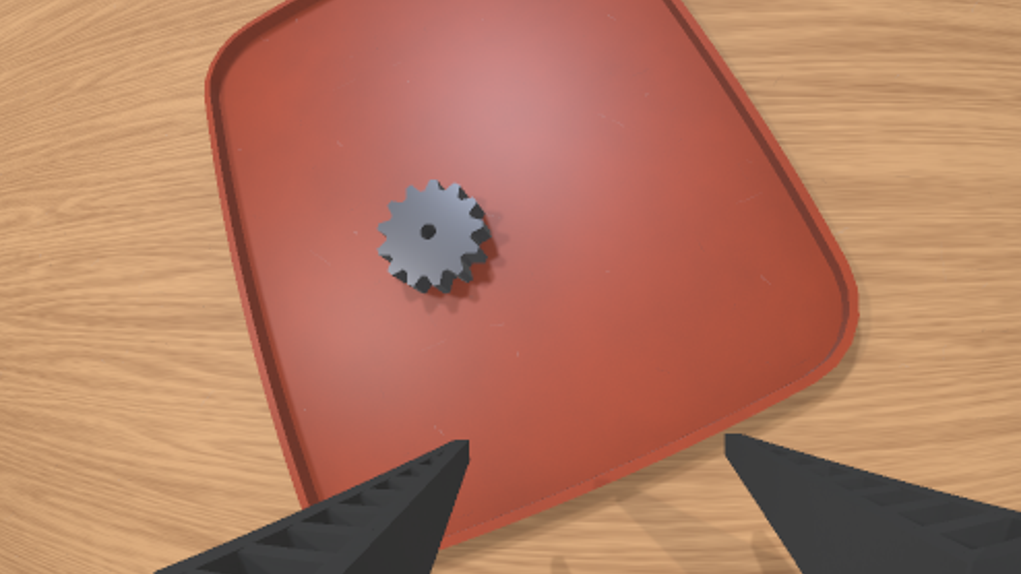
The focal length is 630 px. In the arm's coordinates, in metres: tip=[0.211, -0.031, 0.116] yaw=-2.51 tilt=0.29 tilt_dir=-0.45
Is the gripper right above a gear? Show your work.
Gear: at (447, 244)
Where the gripper would land: (611, 446)
Error right in the picture ≈ -0.059 m
Error up in the picture ≈ 0.075 m
Picture right, in the arm's axes = (cos(yaw), sin(yaw)) = (cos(-2.51), sin(-2.51)) = (-0.807, -0.590)
Picture up, in the arm's axes = (-sin(yaw), cos(yaw)) = (0.590, -0.807)
Move = error right × picture right + error up × picture up = -0.059 × (-0.807, -0.590) + 0.075 × (0.590, -0.807) = (0.092, -0.026) m
New position = tip + move = (0.211, -0.031) + (0.092, -0.026) = (0.303, -0.057) m
Distance to move = √(0.092² + (-0.026)²) = 0.096 m
Lined up (within 0.02 m)? 0.096 ≥ 0.02, so no
